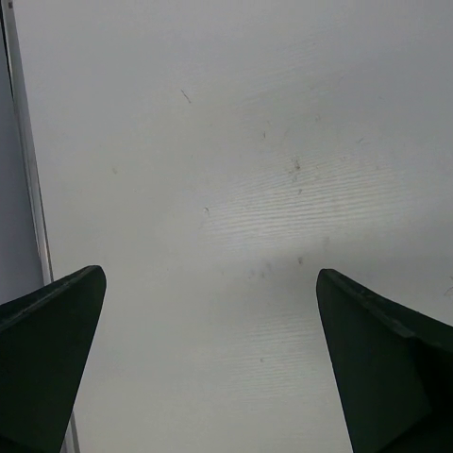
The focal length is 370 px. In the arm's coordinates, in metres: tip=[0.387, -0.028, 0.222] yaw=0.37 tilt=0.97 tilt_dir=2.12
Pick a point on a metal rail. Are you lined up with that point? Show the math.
Metal rail: pixel (25, 152)
Spot straight below the gripper: (274, 263)
Error right in the image ≈ -0.302 m
Error up in the image ≈ 0.131 m
Image right, in the arm's axes = (cos(yaw), sin(yaw)) = (cos(0.37), sin(0.37)) = (0.932, 0.362)
Image up, in the arm's axes = (-sin(yaw), cos(yaw)) = (-0.362, 0.932)
Move = error right × image right + error up × image up = -0.302 × (0.932, 0.362) + 0.131 × (-0.362, 0.932) = (-0.329, 0.013) m
Goal = tip + move = (0.387, -0.028) + (-0.329, 0.013) = (0.058, -0.015) m
Distance to move = √((-0.329)² + 0.013²) = 0.329 m
Lined up (within 0.02 m)? 0.329 ≥ 0.02, so no
